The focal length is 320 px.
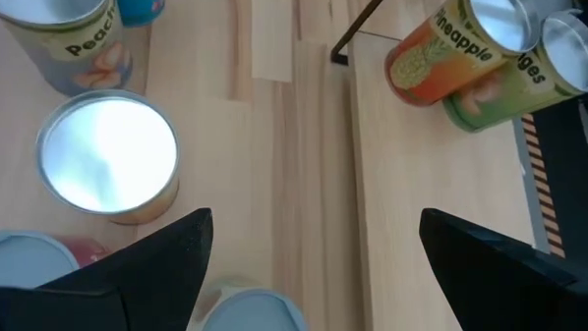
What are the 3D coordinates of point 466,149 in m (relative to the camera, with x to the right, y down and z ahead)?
(0.175, -0.016, 0.321)

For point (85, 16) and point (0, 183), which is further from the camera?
point (0, 183)

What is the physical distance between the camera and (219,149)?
28.0 centimetres

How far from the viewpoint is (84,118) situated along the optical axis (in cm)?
16.3

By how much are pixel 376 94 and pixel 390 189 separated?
3.51 inches

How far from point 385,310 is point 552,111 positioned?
2026 mm

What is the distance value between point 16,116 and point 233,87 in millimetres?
166

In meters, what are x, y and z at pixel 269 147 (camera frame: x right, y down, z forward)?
(-0.022, -0.017, 0.296)

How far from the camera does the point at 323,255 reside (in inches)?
11.36

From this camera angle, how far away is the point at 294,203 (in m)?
0.292

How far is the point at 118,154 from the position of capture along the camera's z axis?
165 mm

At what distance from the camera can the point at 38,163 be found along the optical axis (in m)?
0.151

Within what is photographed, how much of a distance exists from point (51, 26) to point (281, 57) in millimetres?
196

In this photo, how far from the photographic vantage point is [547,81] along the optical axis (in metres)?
0.245

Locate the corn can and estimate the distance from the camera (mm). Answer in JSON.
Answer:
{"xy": [108, 158], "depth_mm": 163}

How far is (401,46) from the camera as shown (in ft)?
0.950

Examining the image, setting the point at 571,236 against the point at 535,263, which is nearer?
the point at 535,263

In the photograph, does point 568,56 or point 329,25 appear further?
point 329,25
